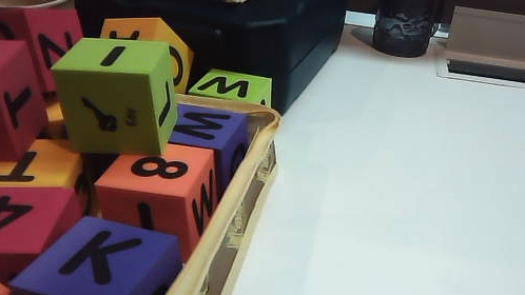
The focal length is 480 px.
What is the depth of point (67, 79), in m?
0.26
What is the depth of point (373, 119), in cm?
47.3
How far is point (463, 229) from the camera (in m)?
0.34
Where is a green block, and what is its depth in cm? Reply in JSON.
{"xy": [115, 95], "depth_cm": 26.3}
